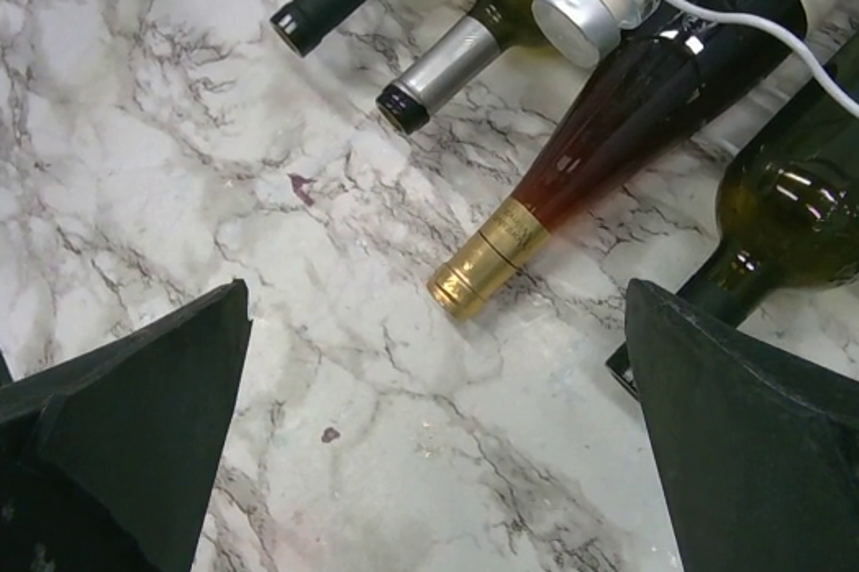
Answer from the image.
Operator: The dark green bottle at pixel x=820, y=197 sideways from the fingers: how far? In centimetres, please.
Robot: 15.3cm right
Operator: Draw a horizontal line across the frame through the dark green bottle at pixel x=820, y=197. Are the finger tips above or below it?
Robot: below
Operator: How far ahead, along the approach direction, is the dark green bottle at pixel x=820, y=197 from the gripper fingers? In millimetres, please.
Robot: ~90mm
